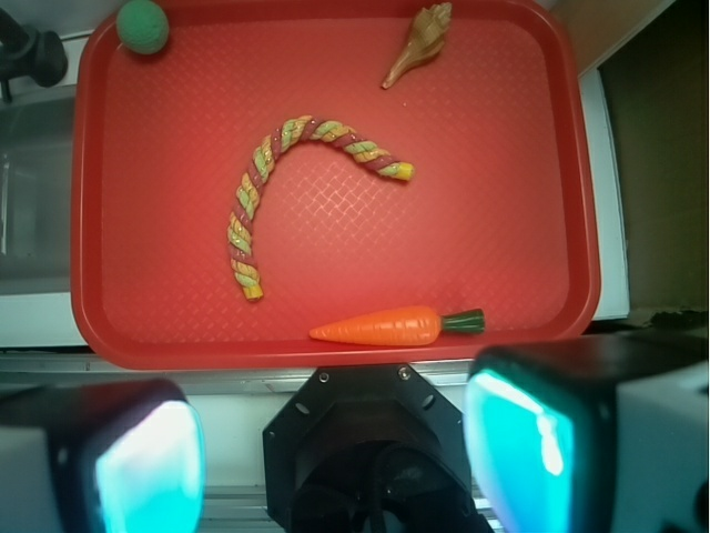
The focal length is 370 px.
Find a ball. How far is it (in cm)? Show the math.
Pixel: (142, 24)
Endpoints: (117, 27), (169, 27)
Span in the image = 169 - 117 = 52 px
Real span: about 4.2 cm
Distance from the camera = focal length * real span / span in the image = 370 * 4.2 / 52 = 29.9 cm
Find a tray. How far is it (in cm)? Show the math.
Pixel: (555, 167)
Endpoints: (73, 184), (589, 184)
Span in the image = 589 - 73 = 516 px
Real span: about 41.1 cm
Distance from the camera = focal length * real span / span in the image = 370 * 41.1 / 516 = 29.5 cm
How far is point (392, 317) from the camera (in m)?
0.270
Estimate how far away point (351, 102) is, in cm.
29.7
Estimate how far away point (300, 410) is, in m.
0.258
